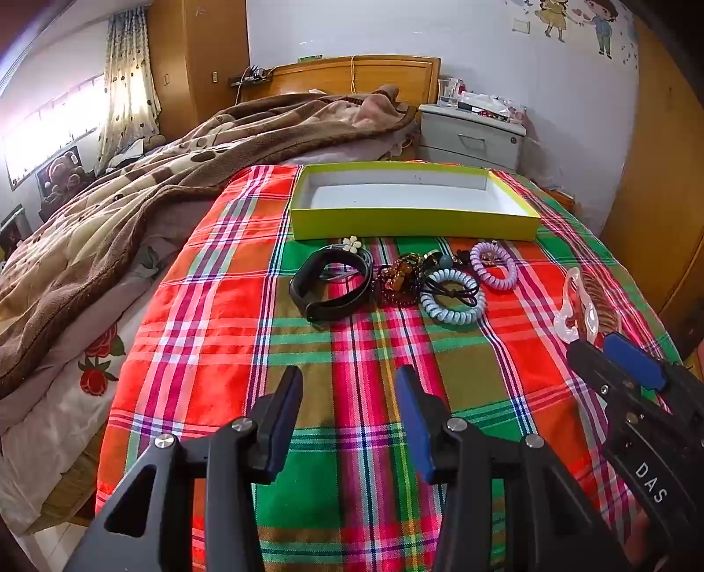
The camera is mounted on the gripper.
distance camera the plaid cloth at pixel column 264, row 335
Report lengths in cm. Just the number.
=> 18.0
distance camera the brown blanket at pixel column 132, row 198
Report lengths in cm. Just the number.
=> 51.0
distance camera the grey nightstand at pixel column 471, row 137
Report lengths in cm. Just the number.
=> 75.4
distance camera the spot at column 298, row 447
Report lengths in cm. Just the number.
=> 12.6
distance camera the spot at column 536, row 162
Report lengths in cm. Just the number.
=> 87.1
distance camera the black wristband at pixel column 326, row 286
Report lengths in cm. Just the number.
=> 20.9
